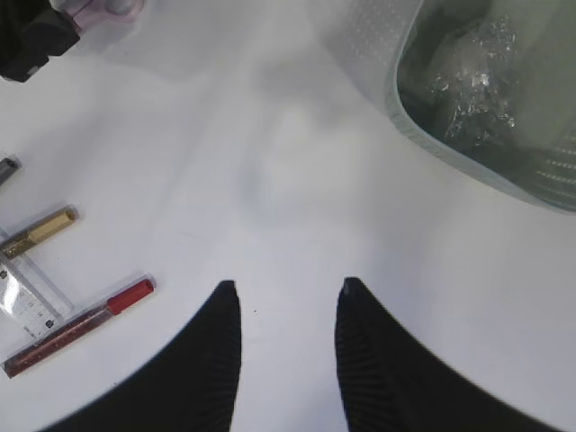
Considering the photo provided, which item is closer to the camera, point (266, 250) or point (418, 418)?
point (418, 418)

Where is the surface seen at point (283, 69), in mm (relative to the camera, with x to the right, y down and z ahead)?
(-4, -96, 328)

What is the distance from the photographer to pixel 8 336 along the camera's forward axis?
1.137 feet

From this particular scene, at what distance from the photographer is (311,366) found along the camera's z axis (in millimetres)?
338

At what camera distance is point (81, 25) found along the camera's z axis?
33.2cm

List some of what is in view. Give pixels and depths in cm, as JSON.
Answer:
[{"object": "crumpled plastic sheet", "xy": [467, 71], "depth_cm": 29.1}]

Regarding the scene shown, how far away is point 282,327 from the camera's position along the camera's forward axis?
1.107 ft

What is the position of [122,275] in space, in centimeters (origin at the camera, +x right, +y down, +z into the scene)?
(-12.8, 5.9, 34.1)

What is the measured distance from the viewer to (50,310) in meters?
0.340

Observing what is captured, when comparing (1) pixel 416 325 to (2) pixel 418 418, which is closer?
(2) pixel 418 418

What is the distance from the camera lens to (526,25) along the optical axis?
318mm

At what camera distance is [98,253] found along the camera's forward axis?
0.341m

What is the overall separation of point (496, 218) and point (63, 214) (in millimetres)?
321

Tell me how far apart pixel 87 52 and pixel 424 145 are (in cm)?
25.5

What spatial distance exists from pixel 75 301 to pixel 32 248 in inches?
2.03

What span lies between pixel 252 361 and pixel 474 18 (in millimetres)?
301

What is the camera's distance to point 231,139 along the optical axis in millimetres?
332
